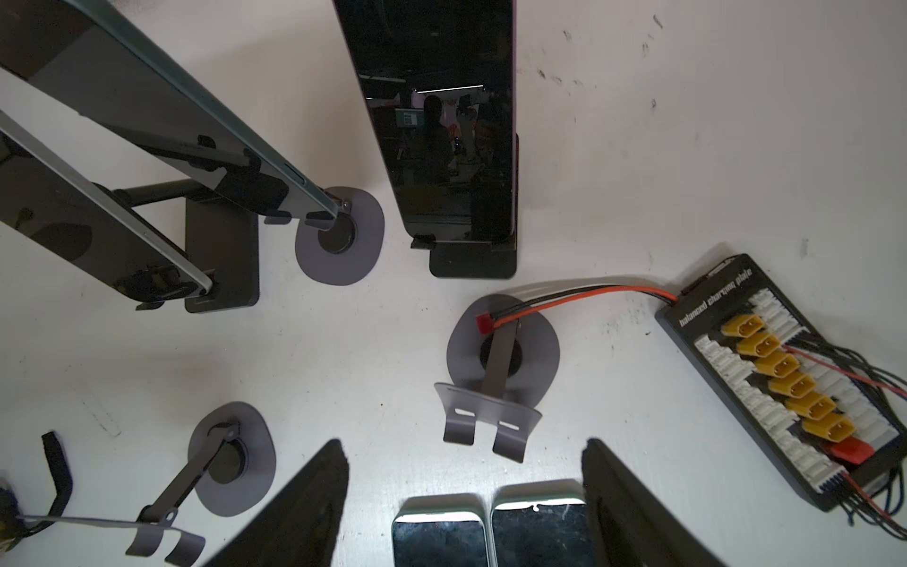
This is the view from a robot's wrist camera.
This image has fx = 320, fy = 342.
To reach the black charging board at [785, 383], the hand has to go right.
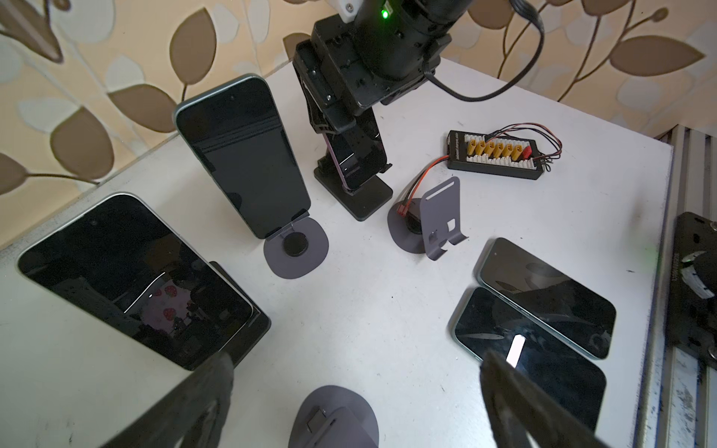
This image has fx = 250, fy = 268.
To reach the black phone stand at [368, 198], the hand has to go right.
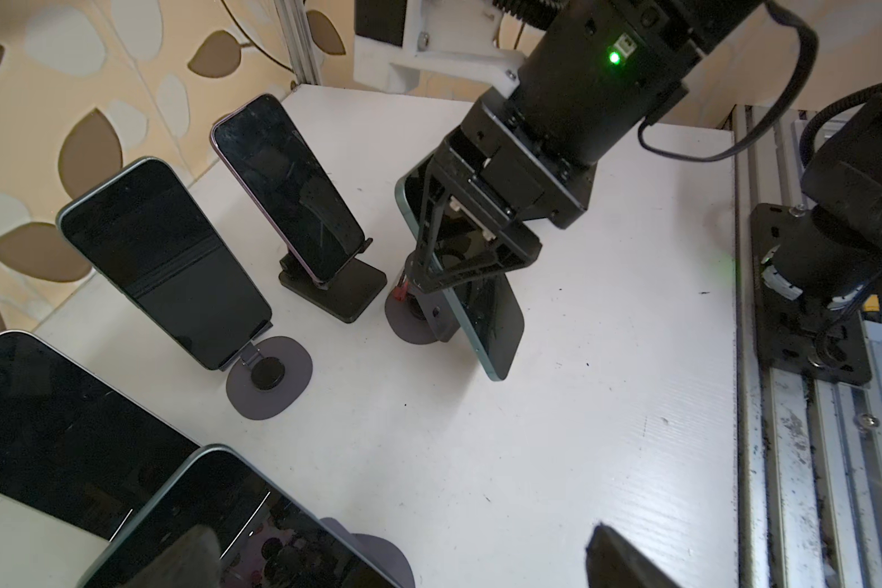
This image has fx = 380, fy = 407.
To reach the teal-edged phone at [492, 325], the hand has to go right.
